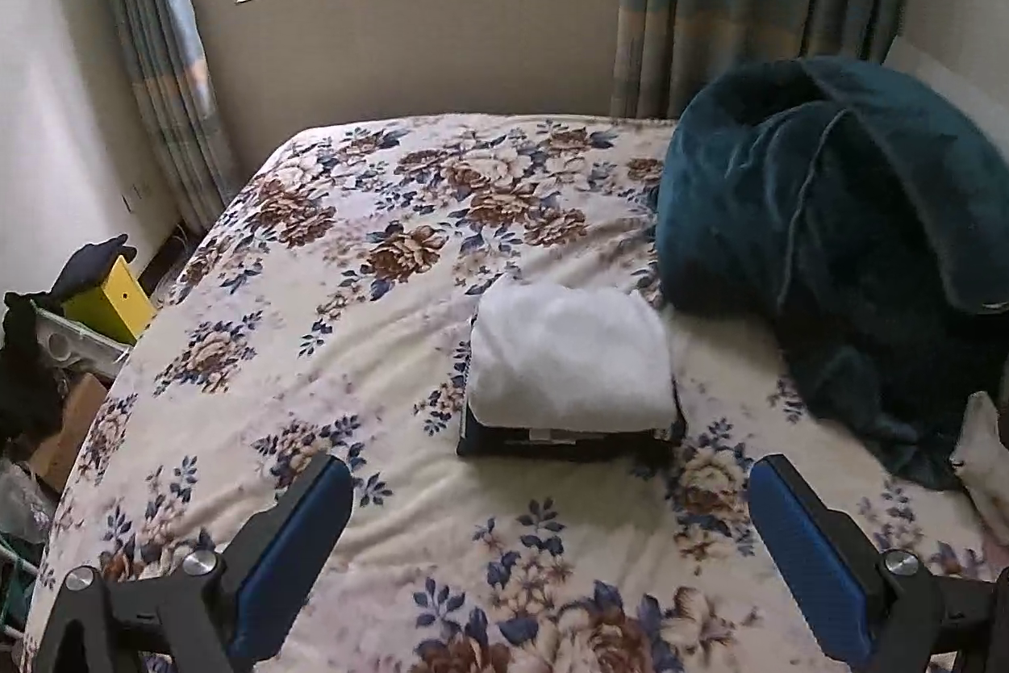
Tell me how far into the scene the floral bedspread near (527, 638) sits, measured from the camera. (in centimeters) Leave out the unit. 45.7
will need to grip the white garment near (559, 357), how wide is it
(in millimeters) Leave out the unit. 267
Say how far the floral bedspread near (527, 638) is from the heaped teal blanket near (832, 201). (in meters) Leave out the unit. 0.780
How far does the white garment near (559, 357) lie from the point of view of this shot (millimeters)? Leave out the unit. 642
